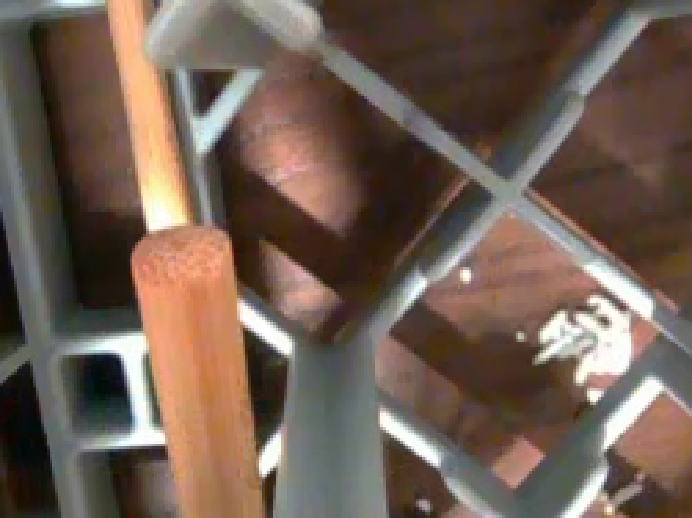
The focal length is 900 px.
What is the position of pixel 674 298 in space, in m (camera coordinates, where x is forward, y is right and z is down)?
(0.150, 0.053, 0.006)

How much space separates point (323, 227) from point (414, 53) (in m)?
0.031

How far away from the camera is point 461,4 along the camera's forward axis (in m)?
0.139

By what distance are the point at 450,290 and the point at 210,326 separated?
8.6 cm

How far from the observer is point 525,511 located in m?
0.136

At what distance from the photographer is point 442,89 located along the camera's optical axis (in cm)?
14.2

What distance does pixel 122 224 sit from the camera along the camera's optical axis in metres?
0.145

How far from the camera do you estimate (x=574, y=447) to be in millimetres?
137

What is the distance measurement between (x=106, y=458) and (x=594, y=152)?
0.307 ft

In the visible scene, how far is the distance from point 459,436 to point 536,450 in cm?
1.4

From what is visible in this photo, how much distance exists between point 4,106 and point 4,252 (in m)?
0.027

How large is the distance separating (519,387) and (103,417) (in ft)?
0.228

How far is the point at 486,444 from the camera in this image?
0.514 ft

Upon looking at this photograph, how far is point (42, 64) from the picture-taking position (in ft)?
0.457

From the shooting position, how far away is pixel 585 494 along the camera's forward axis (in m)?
0.130

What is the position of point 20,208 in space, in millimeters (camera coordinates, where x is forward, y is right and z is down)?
(126, -47, -7)

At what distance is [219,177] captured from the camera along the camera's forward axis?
14.2 cm

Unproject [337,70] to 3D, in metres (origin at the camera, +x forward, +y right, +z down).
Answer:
(0.126, -0.001, -0.027)
